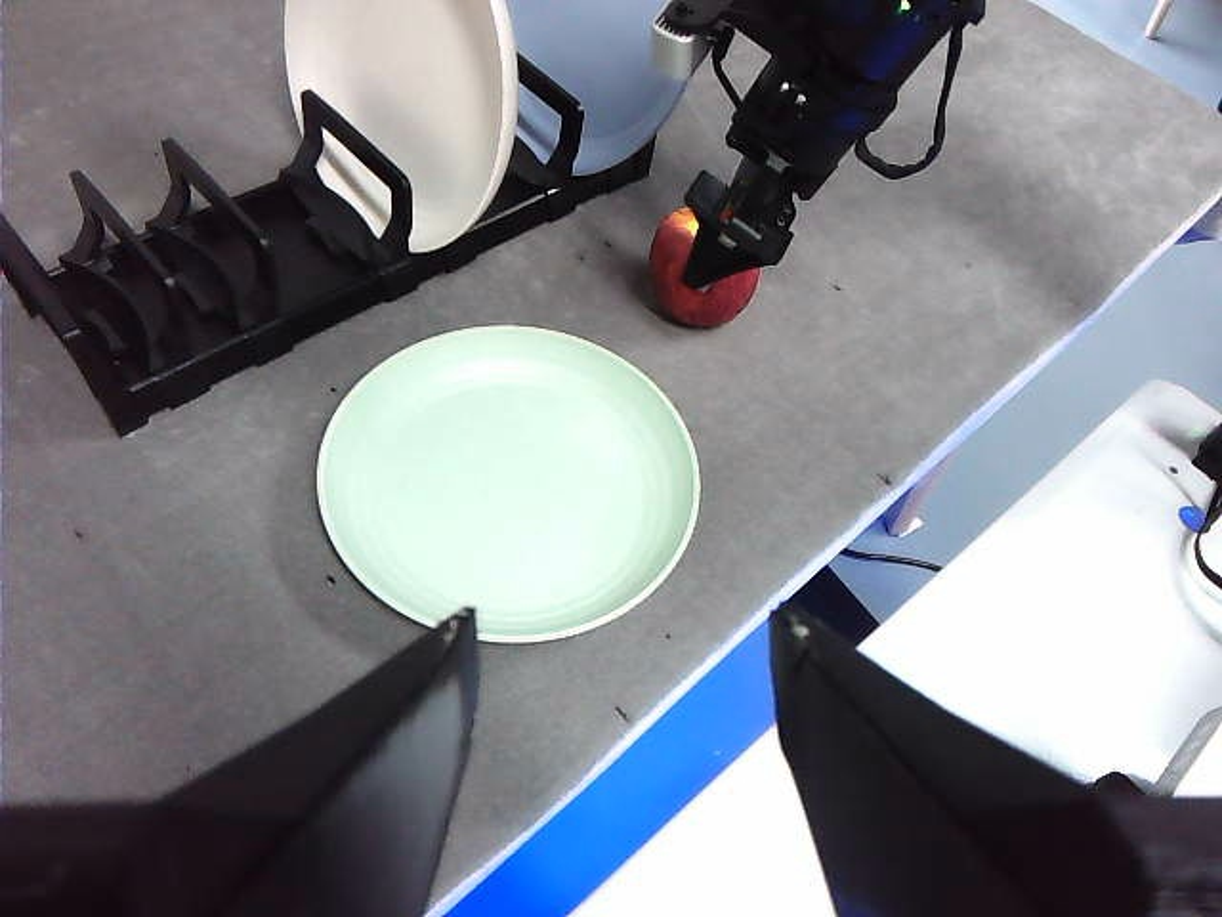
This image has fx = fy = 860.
Give your best guess for how wide the green plate is. No need to be exact. Write numbers in words.
Answer:
Twenty centimetres.
Which sits further from the lens, the apple or the table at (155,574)?
Answer:
The apple.
Distance from the table to the green plate at (508,476)? No need to be exact. Write numbers in words.
Answer:
Eighteen centimetres.
